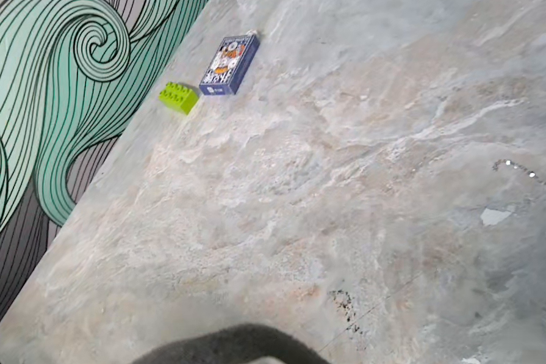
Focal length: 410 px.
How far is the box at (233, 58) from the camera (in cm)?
59.7
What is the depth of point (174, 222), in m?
0.529
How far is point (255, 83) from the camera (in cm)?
57.5
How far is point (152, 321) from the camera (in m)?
0.469
